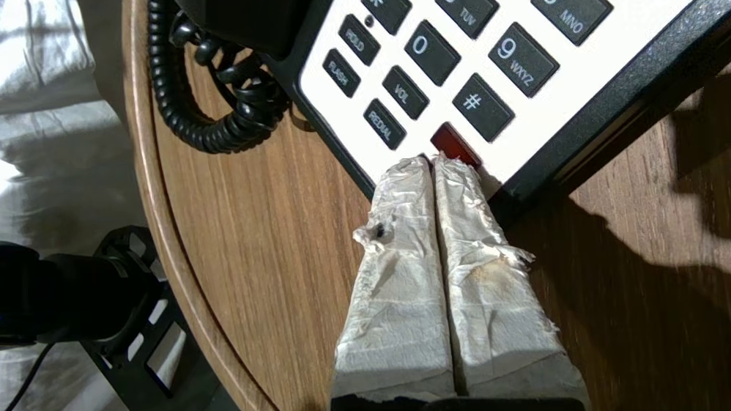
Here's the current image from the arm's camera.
The distance between the camera and pixel (665, 228) comes out to 127 mm.
Seen from the camera, pixel (680, 129) lies at a depth of 121 mm.
Of pixel (223, 204) and the red key at (454, 143), the camera is closer to the red key at (454, 143).
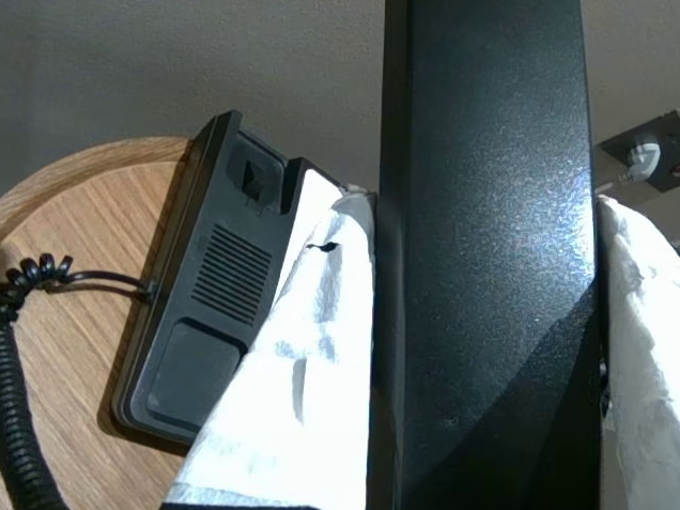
The distance between the camera and the phone handset at (481, 178) comes out to 106 mm.
Seen from the camera, pixel (432, 217) lies at a depth of 104 mm.
Of pixel (648, 16) and pixel (147, 410), the camera is closer to pixel (147, 410).
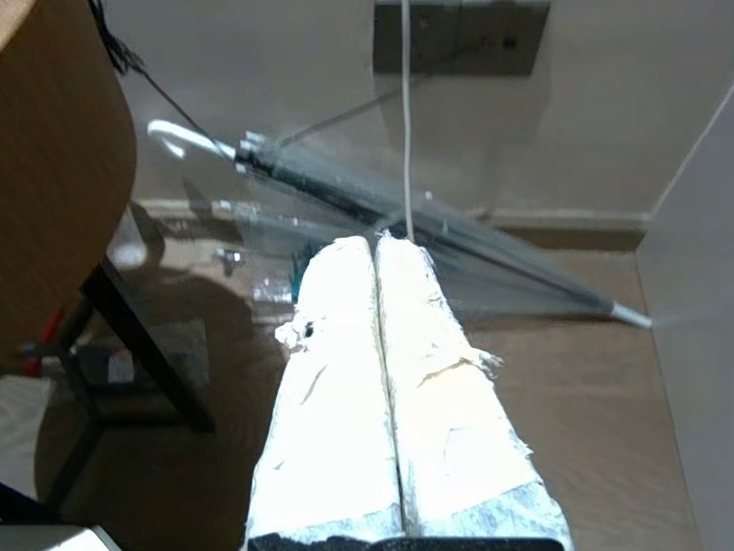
The distance between the camera and pixel (139, 468) comes out to 739 mm.
Seen from the camera, pixel (154, 135) lies at a depth of 733 mm.
Of pixel (201, 471) and pixel (17, 183), the camera is closer to pixel (17, 183).
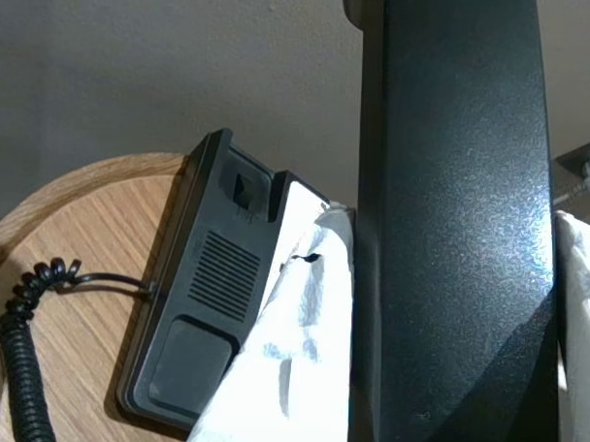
The distance between the camera and the black phone handset at (450, 100) comes out to 107 mm.
Seen from the camera, pixel (209, 8) lies at a depth of 489 mm.
Of pixel (210, 5) and pixel (538, 85), the camera is closer to pixel (538, 85).
